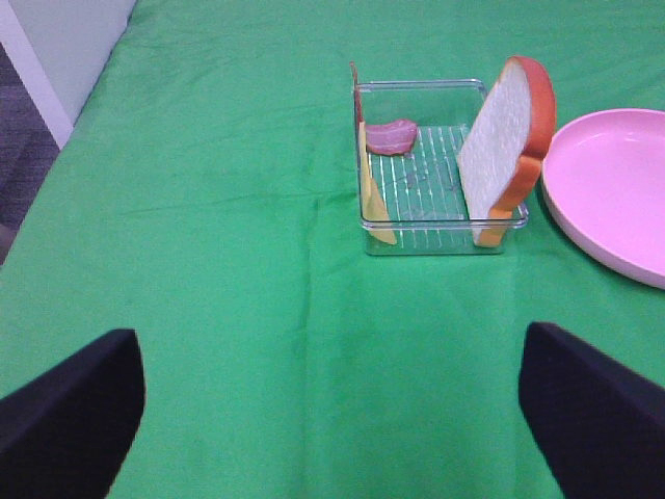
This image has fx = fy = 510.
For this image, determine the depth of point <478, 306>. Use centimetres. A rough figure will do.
approx. 41 cm
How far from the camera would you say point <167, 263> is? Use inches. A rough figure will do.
approx. 17 in
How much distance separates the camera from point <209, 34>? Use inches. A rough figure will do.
approx. 27 in
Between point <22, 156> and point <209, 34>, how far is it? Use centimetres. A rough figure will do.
approx. 107 cm
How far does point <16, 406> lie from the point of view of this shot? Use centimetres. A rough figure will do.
approx. 8 cm
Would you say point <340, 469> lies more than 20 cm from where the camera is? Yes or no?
yes
